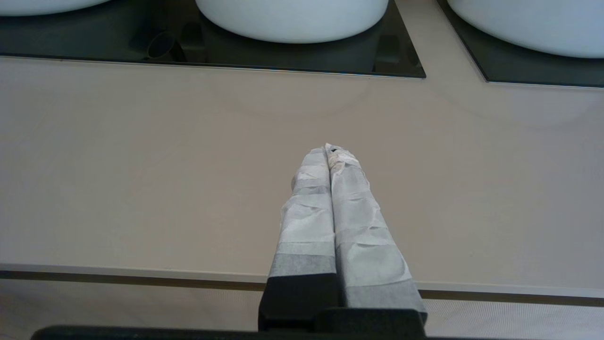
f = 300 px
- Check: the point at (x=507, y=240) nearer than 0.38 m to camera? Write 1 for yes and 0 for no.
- 1
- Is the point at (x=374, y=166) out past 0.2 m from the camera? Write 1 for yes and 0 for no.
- 1
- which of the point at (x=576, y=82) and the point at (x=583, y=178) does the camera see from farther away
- The point at (x=576, y=82)
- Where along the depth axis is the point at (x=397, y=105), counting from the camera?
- 0.354 m
